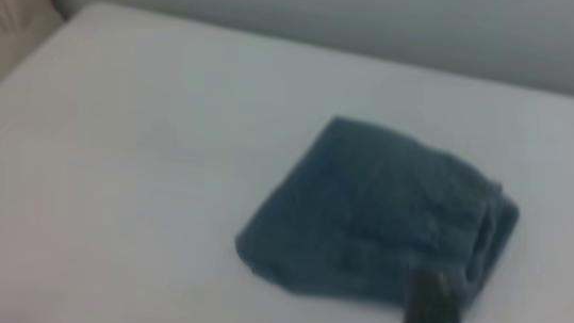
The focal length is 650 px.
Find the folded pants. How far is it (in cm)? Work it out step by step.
Position in the image: (373, 216)
Opposite edges: (343, 297), (420, 143)
Span in the image = √((420 - 343)² + (297 - 143)²) = 172 px
True span ≈ 19.7 cm
Distance from the camera = focal length × true span / span in the image = 650 × 19.7 / 172 = 74.4 cm
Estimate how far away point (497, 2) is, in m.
0.89
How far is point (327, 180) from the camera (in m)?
0.72
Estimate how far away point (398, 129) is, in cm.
85.3
